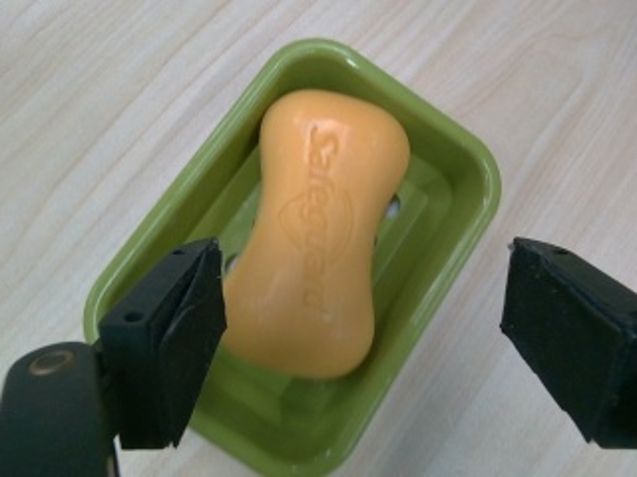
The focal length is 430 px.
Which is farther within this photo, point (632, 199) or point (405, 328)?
point (632, 199)

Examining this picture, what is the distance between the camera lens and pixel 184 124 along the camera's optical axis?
171mm

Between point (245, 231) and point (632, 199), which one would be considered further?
point (632, 199)

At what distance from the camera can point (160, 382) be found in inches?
2.67

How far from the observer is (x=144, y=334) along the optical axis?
6.6cm

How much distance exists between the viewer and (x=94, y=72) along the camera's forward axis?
0.169m

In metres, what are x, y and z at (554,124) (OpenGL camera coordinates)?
(0.105, 0.051, -0.190)

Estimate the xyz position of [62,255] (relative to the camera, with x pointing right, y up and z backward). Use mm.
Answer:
(-94, -6, -160)

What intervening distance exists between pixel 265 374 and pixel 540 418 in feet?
0.373

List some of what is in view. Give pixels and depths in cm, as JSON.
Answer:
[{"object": "orange soap bar", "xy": [323, 233], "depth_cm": 12.9}]

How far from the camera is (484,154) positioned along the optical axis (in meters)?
0.145

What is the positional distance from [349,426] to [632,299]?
89 mm

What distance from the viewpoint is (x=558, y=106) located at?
0.192 m

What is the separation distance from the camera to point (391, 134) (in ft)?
0.450

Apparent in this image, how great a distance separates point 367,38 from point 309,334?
0.129m

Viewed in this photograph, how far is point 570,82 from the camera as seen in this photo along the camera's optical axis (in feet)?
0.636
